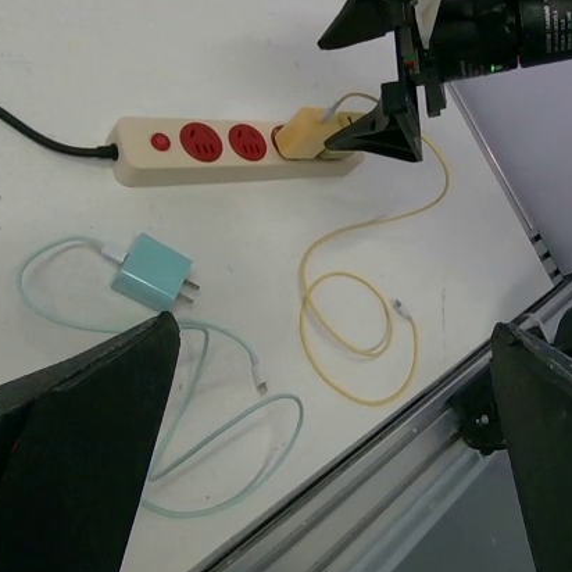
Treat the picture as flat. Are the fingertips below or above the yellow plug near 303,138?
Below

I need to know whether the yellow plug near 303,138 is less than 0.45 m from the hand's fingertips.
Yep

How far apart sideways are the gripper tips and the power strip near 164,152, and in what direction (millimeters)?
Left 146 mm

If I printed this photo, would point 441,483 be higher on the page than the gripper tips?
Nope

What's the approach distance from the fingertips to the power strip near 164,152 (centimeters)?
~25.5 cm

